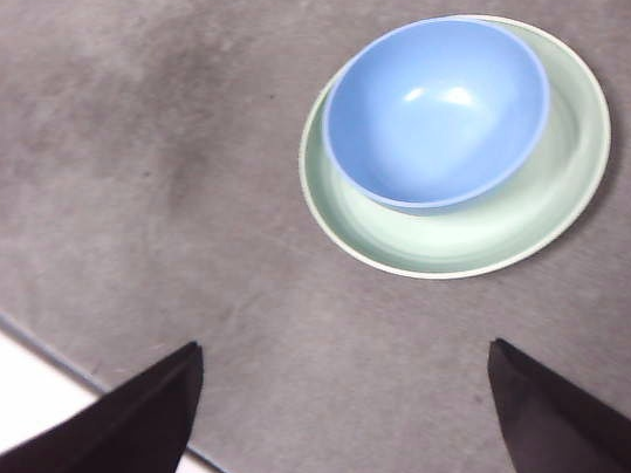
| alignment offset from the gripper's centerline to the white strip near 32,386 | left 231 mm, down 176 mm |
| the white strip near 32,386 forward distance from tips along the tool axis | 219 mm |
